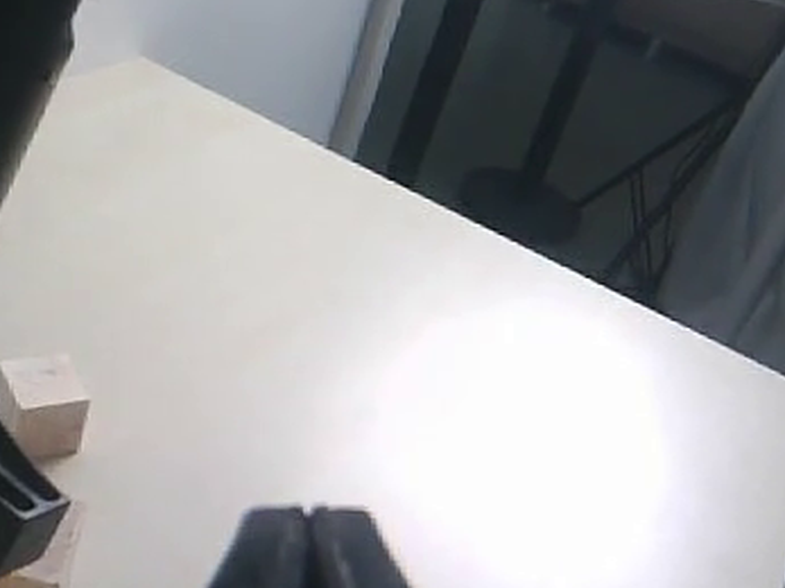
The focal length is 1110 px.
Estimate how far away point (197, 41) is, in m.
1.152
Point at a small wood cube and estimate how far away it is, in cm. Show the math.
Position in the image: (41, 401)
Opposite edges: (37, 357), (47, 459)
Span in pixels = √((47 - 37)² + (459 - 357)²) = 102 px
Real span ≈ 5.4 cm
Depth = focal length × real span / span in pixels = 1110 × 5.4 / 102 = 58.8 cm
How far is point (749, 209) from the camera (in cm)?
212.5
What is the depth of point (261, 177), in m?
0.928
